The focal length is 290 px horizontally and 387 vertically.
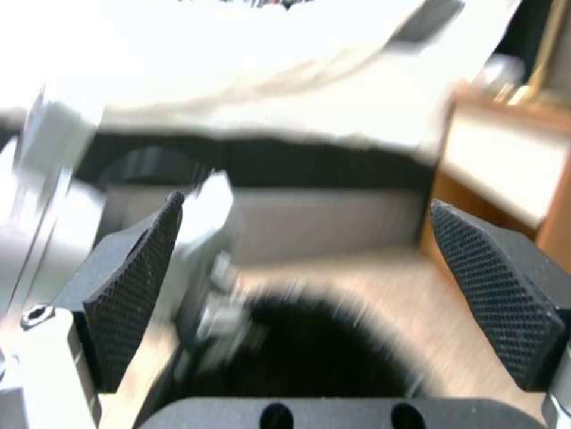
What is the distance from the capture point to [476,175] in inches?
29.35

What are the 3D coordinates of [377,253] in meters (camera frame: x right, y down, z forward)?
(0.331, 0.094, 1.021)

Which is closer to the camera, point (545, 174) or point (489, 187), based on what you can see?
point (545, 174)

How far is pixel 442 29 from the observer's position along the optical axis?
2.904ft

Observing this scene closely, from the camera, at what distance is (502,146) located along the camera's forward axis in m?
0.68

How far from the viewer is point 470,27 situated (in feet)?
2.87

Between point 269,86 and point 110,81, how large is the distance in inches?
14.29

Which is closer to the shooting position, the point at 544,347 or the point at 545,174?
the point at 544,347

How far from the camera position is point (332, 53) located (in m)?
0.76

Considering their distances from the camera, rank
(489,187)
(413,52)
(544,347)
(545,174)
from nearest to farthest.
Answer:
(544,347), (545,174), (489,187), (413,52)

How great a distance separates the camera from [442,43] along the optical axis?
0.88 meters

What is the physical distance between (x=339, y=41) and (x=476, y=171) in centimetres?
44.2

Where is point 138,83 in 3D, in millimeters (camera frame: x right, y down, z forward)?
(-336, -233, 656)

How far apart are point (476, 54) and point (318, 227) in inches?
25.59

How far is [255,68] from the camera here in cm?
71.7

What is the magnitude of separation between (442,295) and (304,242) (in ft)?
1.49

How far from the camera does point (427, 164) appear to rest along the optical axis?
0.95 meters

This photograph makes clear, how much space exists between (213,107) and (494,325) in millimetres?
713

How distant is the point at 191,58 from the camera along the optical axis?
67.3cm

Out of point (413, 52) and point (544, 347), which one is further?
point (413, 52)

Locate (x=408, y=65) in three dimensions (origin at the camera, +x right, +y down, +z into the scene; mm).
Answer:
(360, -333, 827)

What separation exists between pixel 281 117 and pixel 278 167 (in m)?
0.11

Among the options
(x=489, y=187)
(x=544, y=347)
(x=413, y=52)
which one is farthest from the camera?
(x=413, y=52)
